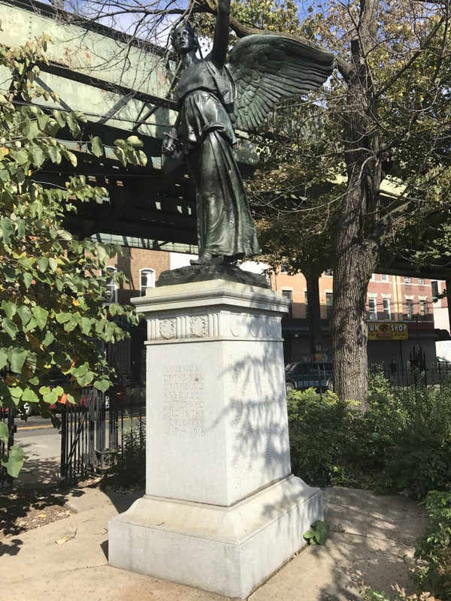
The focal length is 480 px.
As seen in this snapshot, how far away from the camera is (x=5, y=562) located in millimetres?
4344

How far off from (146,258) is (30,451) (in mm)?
26625

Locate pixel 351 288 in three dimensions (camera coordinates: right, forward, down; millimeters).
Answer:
(2534, 9594, -250)

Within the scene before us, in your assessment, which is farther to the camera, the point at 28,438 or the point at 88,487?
the point at 28,438

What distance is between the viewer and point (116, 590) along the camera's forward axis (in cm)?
365

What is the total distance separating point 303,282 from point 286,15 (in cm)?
3478

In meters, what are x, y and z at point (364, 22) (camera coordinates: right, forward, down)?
(2.88, 9.86, -5.76)

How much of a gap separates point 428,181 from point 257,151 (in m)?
5.71

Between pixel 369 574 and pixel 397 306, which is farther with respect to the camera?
pixel 397 306

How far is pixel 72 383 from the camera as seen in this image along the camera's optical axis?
5.56 metres

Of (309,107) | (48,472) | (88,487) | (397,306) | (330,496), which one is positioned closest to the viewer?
(330,496)

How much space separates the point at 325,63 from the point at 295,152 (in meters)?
5.84

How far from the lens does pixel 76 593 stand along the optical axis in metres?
3.63

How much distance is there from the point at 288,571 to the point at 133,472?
341cm

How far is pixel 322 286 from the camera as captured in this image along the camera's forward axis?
158 ft

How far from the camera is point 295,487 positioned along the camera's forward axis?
4664mm

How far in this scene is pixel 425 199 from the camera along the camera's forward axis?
10.8 meters

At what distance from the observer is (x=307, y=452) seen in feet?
19.8

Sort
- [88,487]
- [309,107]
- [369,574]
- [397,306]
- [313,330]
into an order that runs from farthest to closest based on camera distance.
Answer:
[397,306]
[313,330]
[309,107]
[88,487]
[369,574]

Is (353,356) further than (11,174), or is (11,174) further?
(353,356)

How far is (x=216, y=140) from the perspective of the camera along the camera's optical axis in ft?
15.1

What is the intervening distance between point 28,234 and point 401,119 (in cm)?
976

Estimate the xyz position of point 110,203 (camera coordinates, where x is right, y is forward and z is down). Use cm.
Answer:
(-476, 1967, -399)
